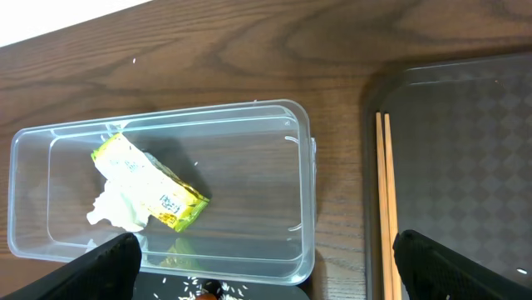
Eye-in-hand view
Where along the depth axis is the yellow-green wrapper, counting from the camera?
29.5 centimetres

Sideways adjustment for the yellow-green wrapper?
left 12.4 centimetres

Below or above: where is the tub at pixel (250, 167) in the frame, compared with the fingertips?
above

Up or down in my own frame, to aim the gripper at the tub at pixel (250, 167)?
down

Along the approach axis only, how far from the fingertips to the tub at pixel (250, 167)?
19.5 centimetres

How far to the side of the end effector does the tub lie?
left 1.9 centimetres

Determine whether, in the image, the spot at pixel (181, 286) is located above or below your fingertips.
below

